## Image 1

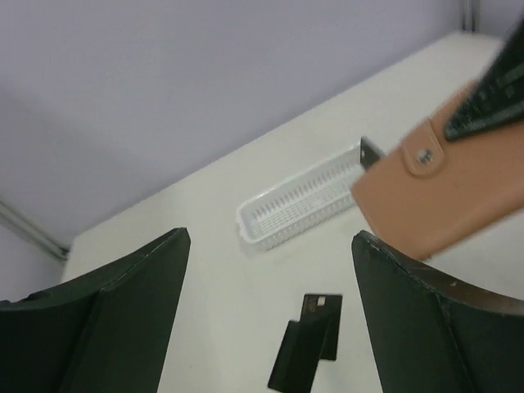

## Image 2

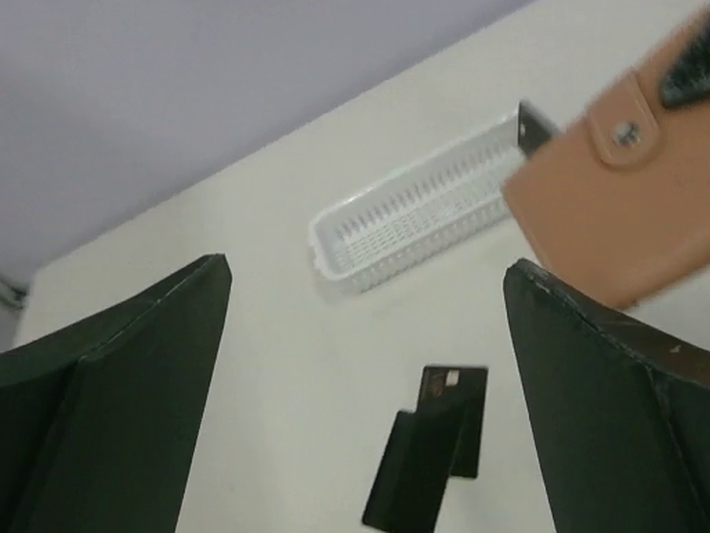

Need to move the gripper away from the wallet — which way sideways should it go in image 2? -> left
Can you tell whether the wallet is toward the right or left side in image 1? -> right
